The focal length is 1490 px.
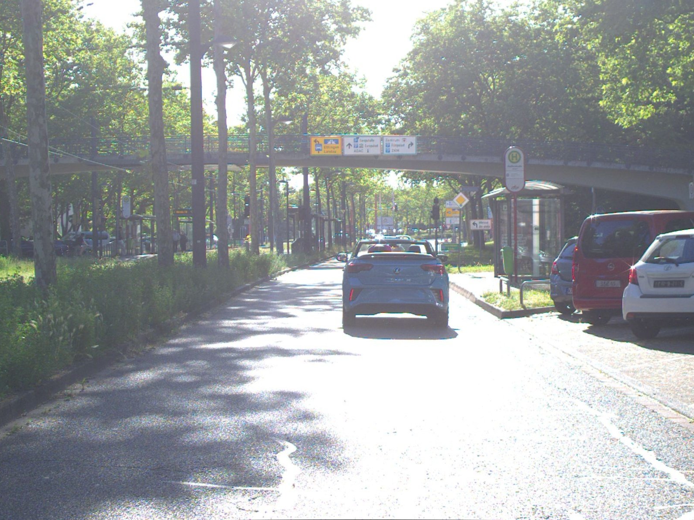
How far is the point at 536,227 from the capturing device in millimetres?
43931

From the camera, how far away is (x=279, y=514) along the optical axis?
8207 millimetres

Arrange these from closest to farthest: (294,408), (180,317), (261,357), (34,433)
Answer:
(34,433)
(294,408)
(261,357)
(180,317)

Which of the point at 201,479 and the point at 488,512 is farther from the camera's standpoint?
the point at 201,479

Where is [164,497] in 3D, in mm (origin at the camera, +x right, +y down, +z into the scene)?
(-1077, 1394, 8773)

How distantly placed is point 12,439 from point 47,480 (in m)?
1.84

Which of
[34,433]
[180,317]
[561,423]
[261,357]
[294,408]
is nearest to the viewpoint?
[34,433]

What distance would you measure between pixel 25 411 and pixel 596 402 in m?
5.32

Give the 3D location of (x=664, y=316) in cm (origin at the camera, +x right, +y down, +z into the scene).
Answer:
(426, 76, 1992)

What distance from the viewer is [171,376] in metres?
15.9

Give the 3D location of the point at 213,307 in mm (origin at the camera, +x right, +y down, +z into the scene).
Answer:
(-2410, 851, 26853)

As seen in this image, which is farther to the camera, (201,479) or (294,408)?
(294,408)

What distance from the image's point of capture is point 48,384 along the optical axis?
13121 mm

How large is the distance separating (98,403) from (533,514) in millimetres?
6079

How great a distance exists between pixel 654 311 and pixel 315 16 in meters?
36.0

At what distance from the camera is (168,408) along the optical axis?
1297 centimetres

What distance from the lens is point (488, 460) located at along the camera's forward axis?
33.5 feet

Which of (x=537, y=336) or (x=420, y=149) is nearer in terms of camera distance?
(x=537, y=336)

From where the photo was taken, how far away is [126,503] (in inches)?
337

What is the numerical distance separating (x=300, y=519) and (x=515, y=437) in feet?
11.7

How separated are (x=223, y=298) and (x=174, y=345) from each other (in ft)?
31.0

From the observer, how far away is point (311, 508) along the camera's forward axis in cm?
838

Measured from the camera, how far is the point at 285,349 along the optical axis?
1946 centimetres
